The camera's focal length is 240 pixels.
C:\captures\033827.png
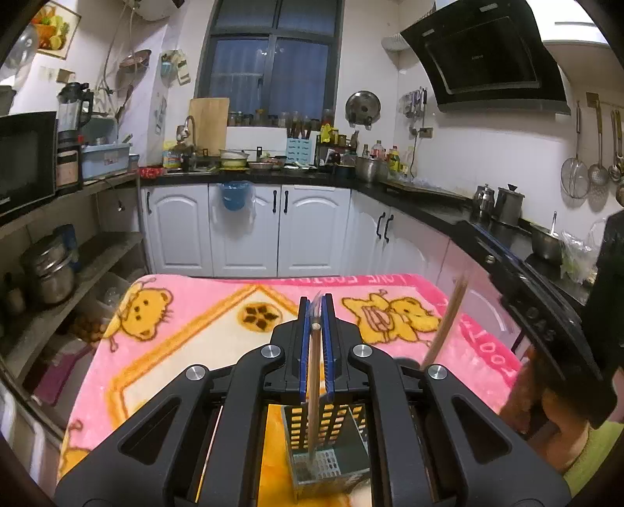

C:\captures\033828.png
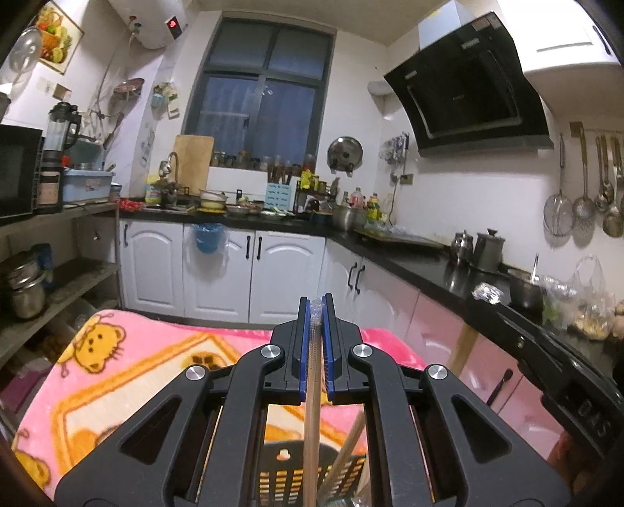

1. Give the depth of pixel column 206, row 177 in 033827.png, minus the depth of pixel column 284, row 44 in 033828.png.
-0.467 m
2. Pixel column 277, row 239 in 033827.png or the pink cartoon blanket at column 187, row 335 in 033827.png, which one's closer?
The pink cartoon blanket at column 187, row 335 in 033827.png
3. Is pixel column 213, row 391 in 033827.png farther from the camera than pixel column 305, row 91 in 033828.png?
No
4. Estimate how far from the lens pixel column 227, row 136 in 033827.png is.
Approx. 1.584 m
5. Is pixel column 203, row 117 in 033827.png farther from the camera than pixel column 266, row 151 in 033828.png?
No
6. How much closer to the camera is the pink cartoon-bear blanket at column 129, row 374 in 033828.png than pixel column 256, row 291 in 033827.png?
0.244 m
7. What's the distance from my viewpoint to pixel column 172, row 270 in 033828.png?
Approx. 1.209 m
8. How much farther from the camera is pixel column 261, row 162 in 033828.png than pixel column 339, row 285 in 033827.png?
1.192 m
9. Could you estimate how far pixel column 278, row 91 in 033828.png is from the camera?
Approx. 1.751 m
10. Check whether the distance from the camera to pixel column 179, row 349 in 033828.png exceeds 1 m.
No
